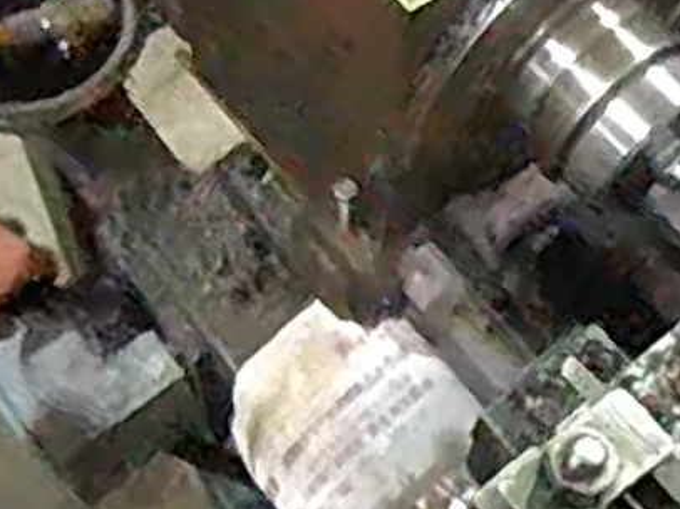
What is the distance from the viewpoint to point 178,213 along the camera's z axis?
0.70 meters

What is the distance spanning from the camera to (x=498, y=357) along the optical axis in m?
0.53

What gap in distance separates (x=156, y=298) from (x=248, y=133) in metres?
0.11

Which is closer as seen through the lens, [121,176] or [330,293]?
[330,293]

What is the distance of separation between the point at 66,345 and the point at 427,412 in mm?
225

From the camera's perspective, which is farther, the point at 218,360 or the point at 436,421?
the point at 218,360

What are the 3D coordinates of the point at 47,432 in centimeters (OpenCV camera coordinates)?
(-15.8, 9.6, 67.9)

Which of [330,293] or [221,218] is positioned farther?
[221,218]

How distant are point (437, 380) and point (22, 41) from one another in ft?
0.99

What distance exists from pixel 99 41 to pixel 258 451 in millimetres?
245

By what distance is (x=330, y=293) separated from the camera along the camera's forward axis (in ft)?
1.82

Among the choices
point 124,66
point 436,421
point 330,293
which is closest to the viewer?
point 330,293

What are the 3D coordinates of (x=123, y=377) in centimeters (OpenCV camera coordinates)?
(-12.2, 6.9, 70.4)

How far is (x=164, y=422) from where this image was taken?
2.371 feet

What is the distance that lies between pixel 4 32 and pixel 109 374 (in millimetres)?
201

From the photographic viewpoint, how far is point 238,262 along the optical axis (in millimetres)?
687

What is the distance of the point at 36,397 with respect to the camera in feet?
2.33

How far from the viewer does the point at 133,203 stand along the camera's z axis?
0.70m

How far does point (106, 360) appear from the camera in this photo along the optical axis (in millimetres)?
709

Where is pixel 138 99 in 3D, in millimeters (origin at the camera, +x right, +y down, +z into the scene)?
(-113, -87, 683)

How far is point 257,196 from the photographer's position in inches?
26.79

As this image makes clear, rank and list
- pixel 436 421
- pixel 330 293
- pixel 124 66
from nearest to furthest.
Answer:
1. pixel 330 293
2. pixel 436 421
3. pixel 124 66
